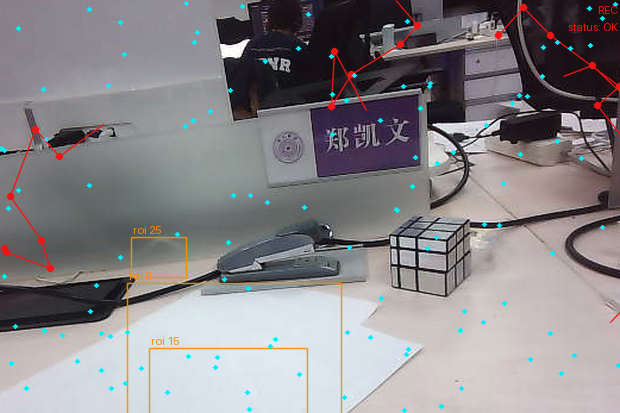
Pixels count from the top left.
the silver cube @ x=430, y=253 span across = 7.9 cm
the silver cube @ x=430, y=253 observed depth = 50.5 cm
